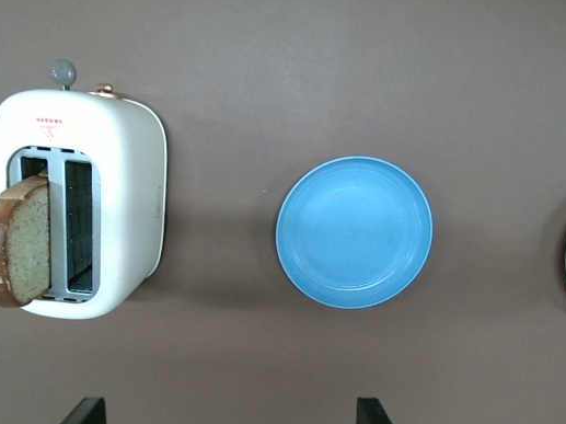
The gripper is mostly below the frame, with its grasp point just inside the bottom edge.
Query: Please tell me if, in the camera image, the end effector must shift up or down to be aimed at the toaster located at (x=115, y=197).
Result: up
Query: how far left or right do the fingers have to go to be in line with the toaster
Result: 12.6 cm to the left
Query: How far in front of the tool tip does the toaster sit along the gripper's axis, ignoring sideways offset?
Result: 24.1 cm
